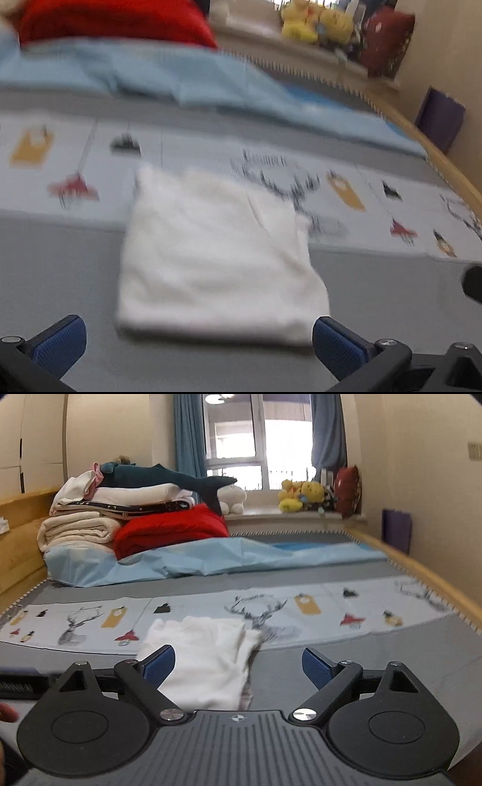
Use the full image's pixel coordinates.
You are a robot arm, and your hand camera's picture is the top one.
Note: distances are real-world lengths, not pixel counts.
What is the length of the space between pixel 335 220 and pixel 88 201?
0.42 m

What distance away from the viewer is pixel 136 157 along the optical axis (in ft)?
1.99

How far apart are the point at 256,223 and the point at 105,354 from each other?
25.2 centimetres

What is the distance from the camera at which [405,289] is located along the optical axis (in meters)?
0.53

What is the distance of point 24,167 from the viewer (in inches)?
19.39

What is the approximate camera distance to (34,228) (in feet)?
1.31

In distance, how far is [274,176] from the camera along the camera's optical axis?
2.253ft

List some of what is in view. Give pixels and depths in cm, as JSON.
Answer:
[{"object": "small white garment", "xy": [215, 258], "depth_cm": 39.1}]

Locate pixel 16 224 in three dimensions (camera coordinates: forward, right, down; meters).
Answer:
(0.395, -0.293, 0.032)

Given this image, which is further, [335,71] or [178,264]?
[335,71]

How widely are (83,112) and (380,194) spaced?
692mm

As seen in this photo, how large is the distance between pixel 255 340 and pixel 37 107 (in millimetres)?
658

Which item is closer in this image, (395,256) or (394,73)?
(395,256)

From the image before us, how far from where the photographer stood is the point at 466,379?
7.4cm

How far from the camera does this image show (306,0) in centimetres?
149.6

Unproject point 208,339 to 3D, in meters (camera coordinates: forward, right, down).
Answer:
(0.351, -0.033, 0.151)

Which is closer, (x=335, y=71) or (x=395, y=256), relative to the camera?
(x=395, y=256)

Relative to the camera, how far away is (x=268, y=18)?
1902 millimetres
